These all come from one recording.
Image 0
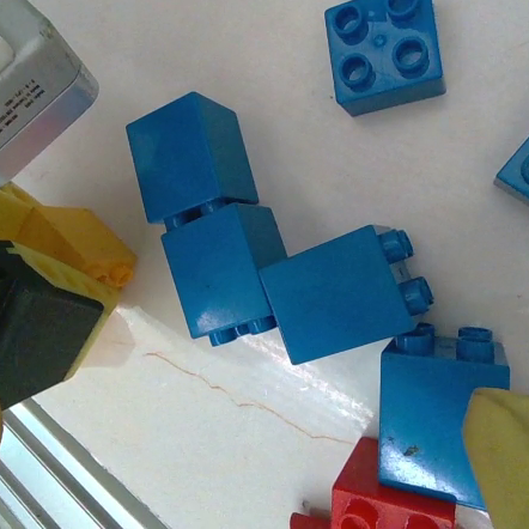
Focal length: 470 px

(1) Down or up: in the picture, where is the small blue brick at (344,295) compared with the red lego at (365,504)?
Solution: Up
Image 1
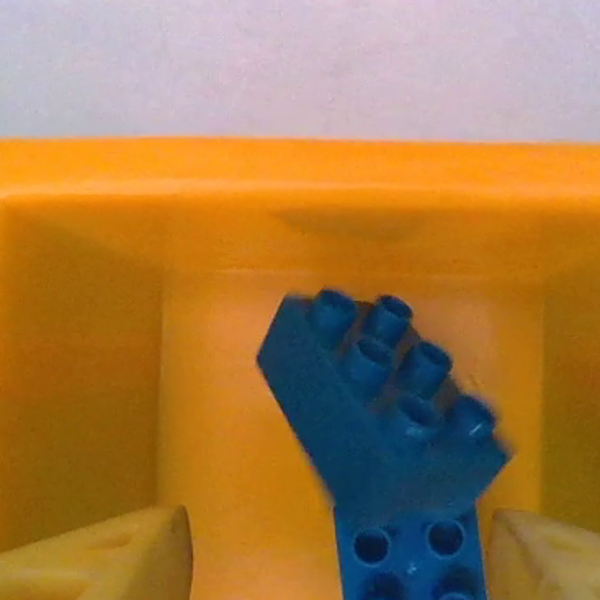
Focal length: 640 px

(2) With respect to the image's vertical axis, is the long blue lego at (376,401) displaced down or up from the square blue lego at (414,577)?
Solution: Up
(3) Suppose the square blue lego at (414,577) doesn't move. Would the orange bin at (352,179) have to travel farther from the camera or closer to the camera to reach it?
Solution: Farther
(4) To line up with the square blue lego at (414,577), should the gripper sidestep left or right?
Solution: Right
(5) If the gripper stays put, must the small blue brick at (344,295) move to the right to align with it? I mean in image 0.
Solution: No
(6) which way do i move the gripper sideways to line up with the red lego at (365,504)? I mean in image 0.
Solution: Right
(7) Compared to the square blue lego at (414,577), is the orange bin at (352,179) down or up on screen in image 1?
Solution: Up
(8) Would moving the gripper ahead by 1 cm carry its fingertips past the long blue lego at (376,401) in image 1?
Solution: No
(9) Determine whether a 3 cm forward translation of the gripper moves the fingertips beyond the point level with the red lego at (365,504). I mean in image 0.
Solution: Yes
